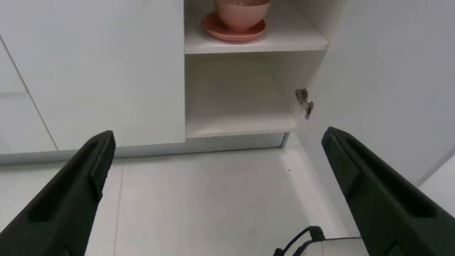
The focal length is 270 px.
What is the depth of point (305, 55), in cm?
78.7
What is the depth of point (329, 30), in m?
0.68
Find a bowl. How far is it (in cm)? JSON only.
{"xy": [240, 13], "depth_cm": 64.9}
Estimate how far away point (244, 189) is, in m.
0.85
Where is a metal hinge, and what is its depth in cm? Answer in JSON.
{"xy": [302, 95], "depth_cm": 82.1}
